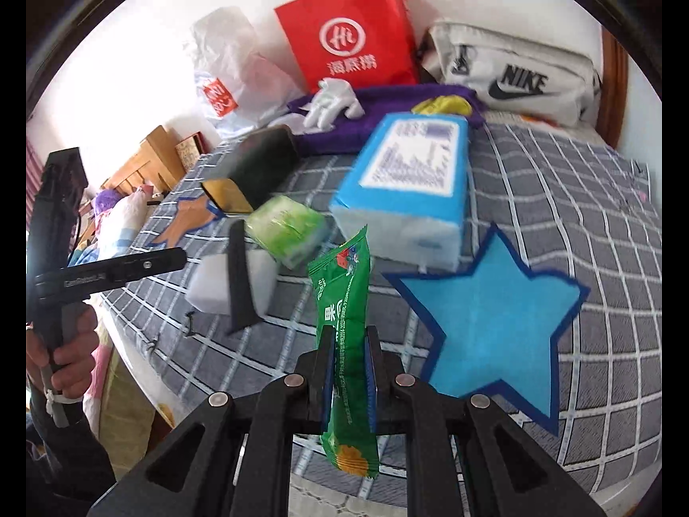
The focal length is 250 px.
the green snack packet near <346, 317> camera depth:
0.113 meters
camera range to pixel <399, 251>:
0.178 meters
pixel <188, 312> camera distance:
0.215 meters
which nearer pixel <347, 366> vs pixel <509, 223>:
pixel <347, 366>
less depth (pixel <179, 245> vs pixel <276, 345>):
pixel <276, 345>
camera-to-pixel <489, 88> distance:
0.278 meters
